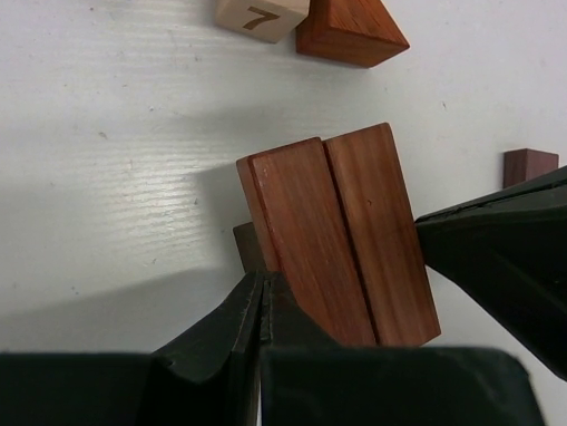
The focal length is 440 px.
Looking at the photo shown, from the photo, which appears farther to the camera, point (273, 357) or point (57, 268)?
point (57, 268)

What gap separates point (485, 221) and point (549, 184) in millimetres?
22

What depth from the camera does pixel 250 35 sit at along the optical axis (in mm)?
188

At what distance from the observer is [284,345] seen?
0.082 metres

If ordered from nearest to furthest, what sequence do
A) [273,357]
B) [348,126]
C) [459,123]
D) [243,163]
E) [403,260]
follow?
[273,357] → [243,163] → [403,260] → [348,126] → [459,123]

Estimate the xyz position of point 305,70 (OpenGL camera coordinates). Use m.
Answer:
(0.010, 0.064, -0.201)

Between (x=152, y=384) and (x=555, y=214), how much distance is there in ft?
0.415

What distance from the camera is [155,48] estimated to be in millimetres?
173

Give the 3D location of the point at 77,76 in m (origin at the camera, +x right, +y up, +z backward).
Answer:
(-0.076, 0.050, -0.161)

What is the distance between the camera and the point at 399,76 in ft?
0.732

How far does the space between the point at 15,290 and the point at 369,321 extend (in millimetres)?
127

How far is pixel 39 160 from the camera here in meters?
0.154

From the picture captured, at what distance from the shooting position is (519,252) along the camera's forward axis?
0.143 meters

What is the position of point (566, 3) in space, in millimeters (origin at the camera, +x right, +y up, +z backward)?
(179, 132, -279)

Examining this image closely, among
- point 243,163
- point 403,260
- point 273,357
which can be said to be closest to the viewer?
point 273,357

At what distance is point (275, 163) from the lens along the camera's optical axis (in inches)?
5.76

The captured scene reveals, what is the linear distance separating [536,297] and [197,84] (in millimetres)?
149

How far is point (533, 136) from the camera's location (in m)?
0.264

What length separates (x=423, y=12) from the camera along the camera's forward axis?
23.0 cm

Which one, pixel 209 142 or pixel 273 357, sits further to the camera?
pixel 209 142

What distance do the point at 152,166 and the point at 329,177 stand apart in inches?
2.74

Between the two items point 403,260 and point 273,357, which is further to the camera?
point 403,260

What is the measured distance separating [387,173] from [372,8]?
7.1 centimetres
